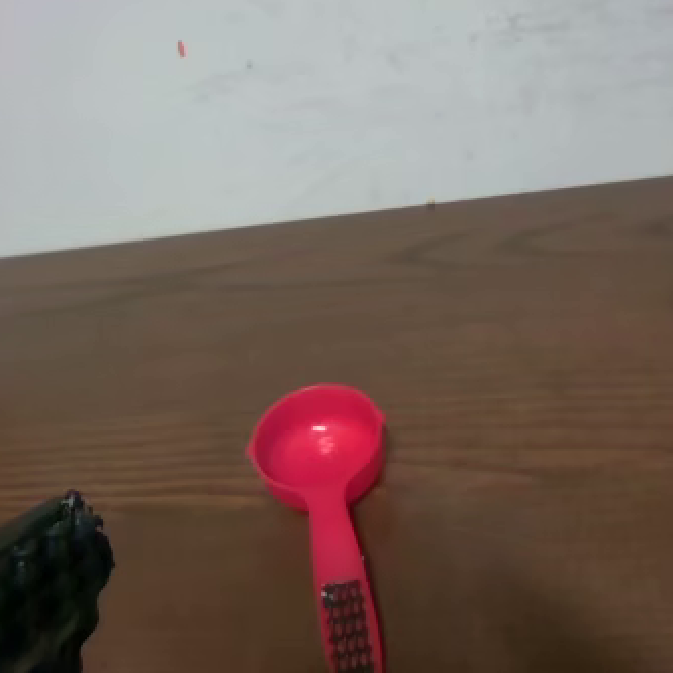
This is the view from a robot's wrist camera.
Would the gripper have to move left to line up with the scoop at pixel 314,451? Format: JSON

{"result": true}

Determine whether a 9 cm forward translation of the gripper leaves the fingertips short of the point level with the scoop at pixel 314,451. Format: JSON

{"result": true}

